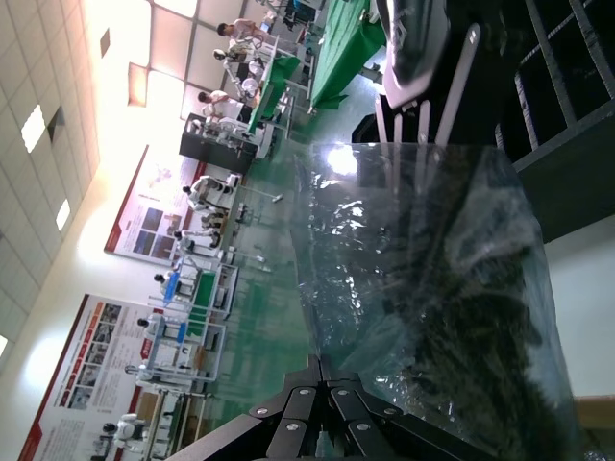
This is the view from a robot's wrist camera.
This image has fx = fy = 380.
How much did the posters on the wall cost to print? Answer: I can't tell from the photo what the posters cost to print.
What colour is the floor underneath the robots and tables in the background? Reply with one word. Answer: Green
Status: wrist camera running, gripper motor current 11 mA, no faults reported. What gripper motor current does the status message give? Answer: 11 mA
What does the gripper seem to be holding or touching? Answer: A clear plastic bag
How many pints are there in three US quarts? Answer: There are six US pints in three US quarts.
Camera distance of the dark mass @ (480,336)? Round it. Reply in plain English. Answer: From the lens, the dark mass @ (480,336) is about 0.2 meters away.
